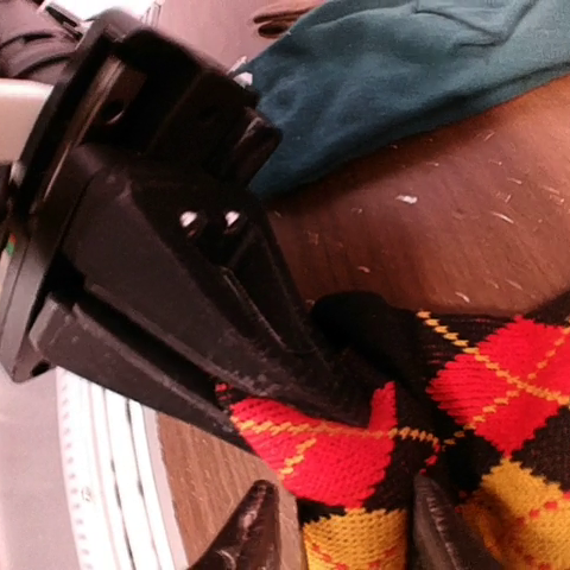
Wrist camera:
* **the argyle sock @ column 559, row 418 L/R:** Right.
